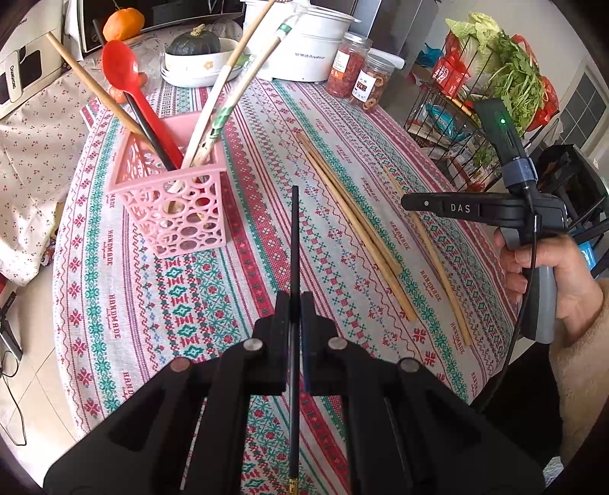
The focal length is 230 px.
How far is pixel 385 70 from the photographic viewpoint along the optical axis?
0.316 meters

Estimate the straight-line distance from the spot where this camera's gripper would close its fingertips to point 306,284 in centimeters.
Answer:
7.4

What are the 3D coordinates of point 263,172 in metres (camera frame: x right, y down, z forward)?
(-0.035, -0.078, 0.262)

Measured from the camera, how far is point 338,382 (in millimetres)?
65

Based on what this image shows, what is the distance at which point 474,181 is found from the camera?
42.1 cm

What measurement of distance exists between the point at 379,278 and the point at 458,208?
107 mm

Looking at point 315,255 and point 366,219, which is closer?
point 315,255

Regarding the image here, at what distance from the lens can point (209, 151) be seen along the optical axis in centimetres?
13.6

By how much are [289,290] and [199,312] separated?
7.8cm

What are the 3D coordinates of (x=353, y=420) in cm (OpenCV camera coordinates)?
(1.5, 4.6, 4.5)

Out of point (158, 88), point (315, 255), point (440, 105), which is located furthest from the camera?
point (440, 105)

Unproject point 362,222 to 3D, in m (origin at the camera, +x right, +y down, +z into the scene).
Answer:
(0.075, -0.019, 0.251)

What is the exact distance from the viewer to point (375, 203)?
27.2cm

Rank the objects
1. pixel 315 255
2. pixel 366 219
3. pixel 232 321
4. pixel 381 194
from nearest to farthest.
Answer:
pixel 232 321, pixel 315 255, pixel 366 219, pixel 381 194

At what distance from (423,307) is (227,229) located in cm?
21.2

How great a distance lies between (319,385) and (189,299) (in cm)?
14.6

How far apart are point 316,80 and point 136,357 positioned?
1.732 ft

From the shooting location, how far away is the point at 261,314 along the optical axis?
0.599 feet

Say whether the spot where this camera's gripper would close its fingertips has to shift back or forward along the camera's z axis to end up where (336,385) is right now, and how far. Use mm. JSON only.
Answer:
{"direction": "back", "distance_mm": 66}

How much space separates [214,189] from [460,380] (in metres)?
0.291

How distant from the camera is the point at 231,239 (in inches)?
8.36

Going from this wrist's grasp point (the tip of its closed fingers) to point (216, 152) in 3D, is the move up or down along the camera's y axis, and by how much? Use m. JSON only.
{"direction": "up", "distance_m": 0.088}

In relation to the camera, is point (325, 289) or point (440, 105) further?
point (440, 105)

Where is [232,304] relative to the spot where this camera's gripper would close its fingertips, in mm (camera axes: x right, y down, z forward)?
(-50, 18, 52)

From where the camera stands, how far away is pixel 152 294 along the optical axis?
170mm

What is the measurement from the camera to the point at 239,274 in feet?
0.644

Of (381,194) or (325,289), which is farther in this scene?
(381,194)
